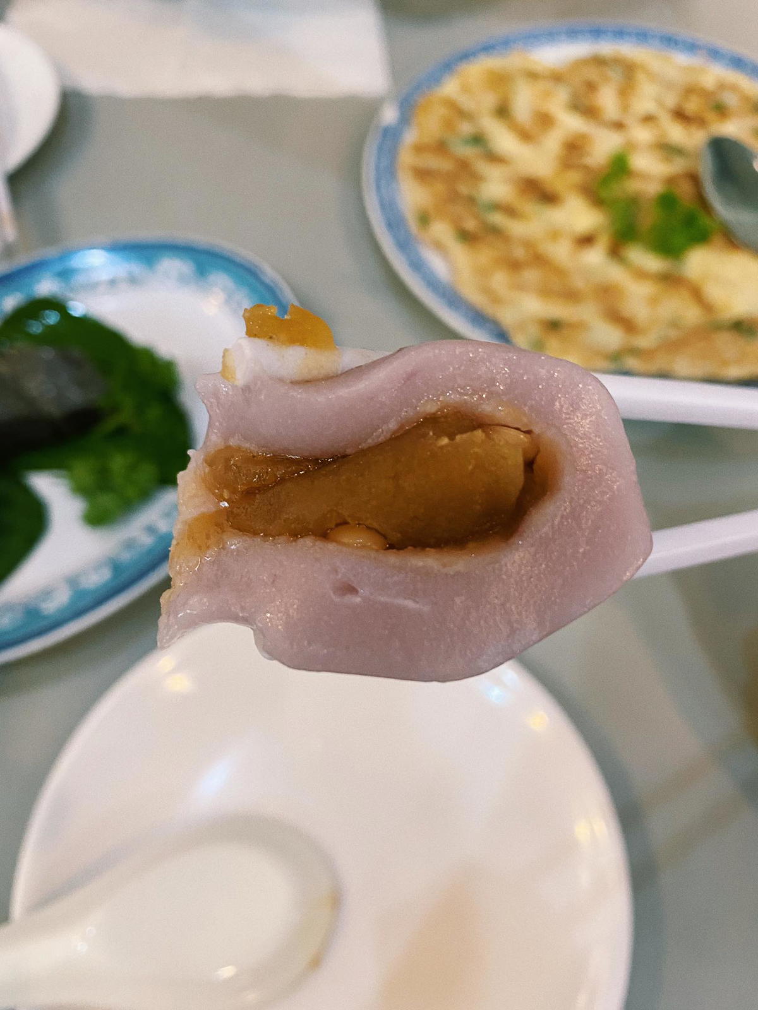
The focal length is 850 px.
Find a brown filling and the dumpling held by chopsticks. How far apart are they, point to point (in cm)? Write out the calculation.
Brown filling: at (383, 487), depth ≈ 9.9 cm
Dumpling held by chopsticks: at (402, 504), depth ≈ 10.0 cm
Offset in the image plane ≈ 0.3 cm
Depth offset = 10.0 - 9.9 = 0.1 cm
Straight-line distance = sqrt(offset in the image plane^2 + depth offset^2) = sqrt(0.3^2 + 0.1^2) = 0.3 cm
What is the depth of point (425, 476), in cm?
9.7
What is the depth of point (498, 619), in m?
0.101
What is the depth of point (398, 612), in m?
0.102
